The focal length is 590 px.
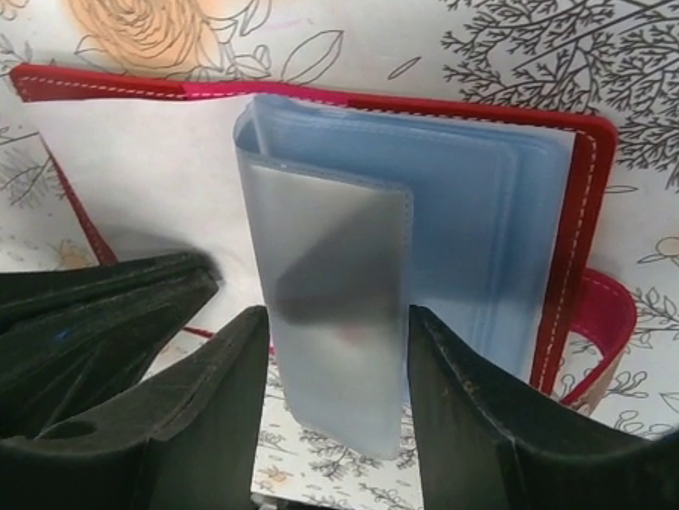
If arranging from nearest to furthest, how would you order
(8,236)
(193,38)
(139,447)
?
(139,447)
(193,38)
(8,236)

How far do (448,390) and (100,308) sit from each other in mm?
110

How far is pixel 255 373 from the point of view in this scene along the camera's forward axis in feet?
0.418

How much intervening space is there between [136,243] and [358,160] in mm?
90

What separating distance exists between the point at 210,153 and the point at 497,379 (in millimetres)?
99

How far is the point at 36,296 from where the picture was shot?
157mm

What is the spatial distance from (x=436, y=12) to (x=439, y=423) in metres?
0.081

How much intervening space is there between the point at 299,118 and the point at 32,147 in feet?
0.347

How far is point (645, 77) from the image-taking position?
0.373 ft

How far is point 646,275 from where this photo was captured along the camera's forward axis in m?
0.142

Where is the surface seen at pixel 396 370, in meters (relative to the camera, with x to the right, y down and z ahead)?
(0.016, 0.032, 0.166)

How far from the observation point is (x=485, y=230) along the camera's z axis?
14.4 cm

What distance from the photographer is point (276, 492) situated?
0.295 meters

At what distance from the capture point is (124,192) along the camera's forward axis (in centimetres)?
17.6

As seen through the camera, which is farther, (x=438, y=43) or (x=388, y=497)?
(x=388, y=497)

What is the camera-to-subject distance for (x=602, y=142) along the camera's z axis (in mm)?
122

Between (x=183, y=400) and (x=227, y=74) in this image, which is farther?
(x=227, y=74)

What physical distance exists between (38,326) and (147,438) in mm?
104

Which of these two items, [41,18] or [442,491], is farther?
[41,18]

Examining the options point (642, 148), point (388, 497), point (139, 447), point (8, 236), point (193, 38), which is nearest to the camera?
point (139, 447)

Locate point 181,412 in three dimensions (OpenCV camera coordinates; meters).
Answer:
(-0.021, 0.021, 0.081)

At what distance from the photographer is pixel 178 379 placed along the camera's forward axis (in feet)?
0.312

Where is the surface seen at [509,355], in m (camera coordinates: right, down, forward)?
(0.048, 0.028, 0.167)
